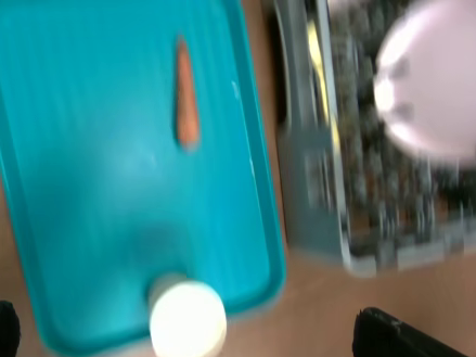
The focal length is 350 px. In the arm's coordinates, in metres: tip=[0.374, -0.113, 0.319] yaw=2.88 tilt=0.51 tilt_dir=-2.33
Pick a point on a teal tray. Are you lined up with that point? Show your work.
Teal tray: at (134, 211)
Where the gripper would land: (113, 220)
Offset right in the picture ≈ 0.025 m
Offset up in the picture ≈ 0.011 m
Picture right, in the arm's axes = (cos(yaw), sin(yaw)) = (cos(2.88), sin(2.88)) = (-0.966, 0.259)
Picture up, in the arm's axes = (-sin(yaw), cos(yaw)) = (-0.259, -0.966)
Move = offset right * picture right + offset up * picture up = 0.025 * (-0.966, 0.259) + 0.011 * (-0.259, -0.966) = (-0.027, -0.004) m
New position = tip + move = (0.374, -0.113) + (-0.027, -0.004) = (0.347, -0.117) m
Length of the move = sqrt((-0.027)^2 + (-0.004)^2) = 0.027 m
Lined up (within 0.02 m)? 0.027 >= 0.02, so no
